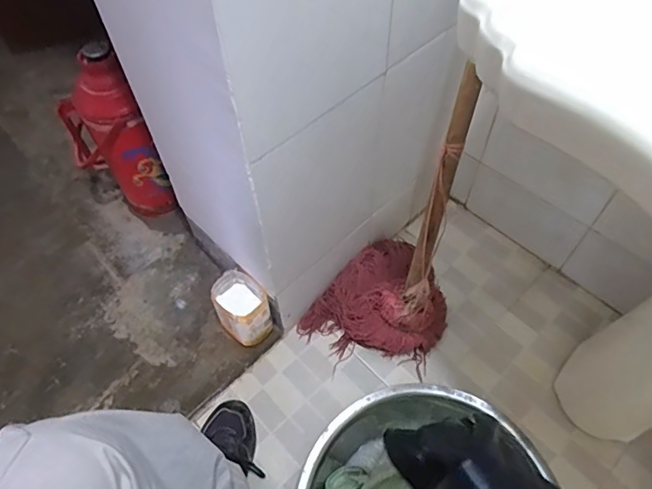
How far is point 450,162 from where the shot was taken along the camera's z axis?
0.72 m

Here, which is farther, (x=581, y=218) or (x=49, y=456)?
(x=581, y=218)

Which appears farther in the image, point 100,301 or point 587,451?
point 100,301

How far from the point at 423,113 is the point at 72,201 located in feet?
2.82

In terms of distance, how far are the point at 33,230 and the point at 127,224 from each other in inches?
8.90

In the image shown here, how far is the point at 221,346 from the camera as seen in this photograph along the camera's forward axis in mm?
971

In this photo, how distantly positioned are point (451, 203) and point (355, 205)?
1.125 ft

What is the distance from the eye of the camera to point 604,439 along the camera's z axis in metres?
0.86

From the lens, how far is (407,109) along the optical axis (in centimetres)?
79.5

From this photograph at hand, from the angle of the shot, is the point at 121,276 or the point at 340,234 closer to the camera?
the point at 340,234

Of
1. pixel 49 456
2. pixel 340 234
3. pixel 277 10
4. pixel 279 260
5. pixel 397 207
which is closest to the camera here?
pixel 49 456

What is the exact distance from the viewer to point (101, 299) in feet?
3.44

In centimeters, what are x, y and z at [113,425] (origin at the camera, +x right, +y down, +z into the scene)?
(-19.5, 16.6, 44.6)

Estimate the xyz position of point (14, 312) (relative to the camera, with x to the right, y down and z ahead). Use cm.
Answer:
(-67.3, 14.6, 105.2)

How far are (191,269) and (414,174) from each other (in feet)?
1.69

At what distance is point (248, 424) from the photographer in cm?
85.3

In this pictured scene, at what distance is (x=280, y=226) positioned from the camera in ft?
2.40

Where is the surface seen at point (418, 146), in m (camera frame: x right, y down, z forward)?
(0.172, -0.183, 0.905)

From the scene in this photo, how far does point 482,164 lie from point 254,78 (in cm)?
64.7

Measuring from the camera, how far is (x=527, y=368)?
931 millimetres

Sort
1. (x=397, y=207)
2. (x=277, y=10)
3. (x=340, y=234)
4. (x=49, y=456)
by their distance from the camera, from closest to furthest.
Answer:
(x=49, y=456), (x=277, y=10), (x=340, y=234), (x=397, y=207)

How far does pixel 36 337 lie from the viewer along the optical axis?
997 mm

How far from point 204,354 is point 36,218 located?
1.822 ft
